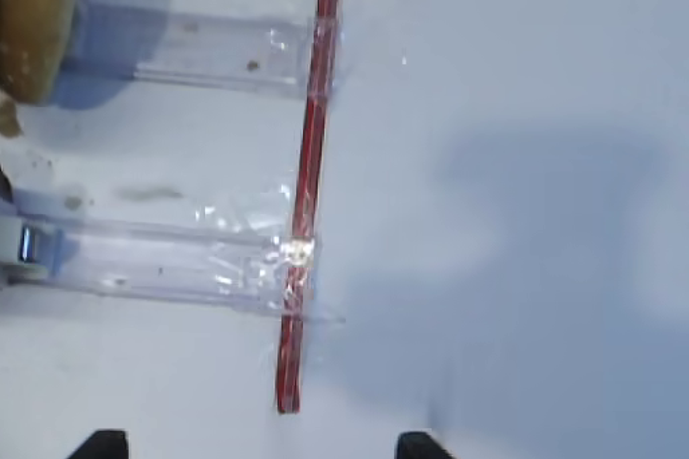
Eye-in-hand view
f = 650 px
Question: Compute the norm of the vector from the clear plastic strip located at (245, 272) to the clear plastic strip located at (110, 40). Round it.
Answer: approximately 5 inches

